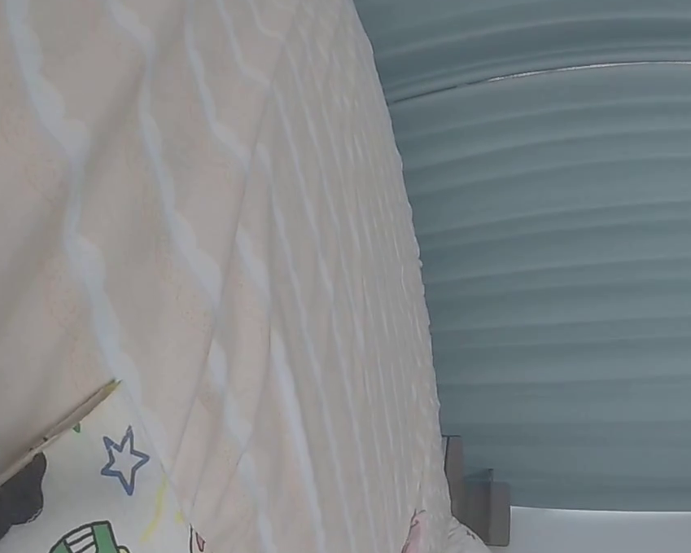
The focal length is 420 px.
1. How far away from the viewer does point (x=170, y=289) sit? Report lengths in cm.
21.2
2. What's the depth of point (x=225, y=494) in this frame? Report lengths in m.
0.226
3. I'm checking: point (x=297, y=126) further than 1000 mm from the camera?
No
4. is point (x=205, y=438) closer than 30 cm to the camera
Yes
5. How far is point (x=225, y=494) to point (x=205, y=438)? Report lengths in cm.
4.3
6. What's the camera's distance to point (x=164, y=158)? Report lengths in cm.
23.1
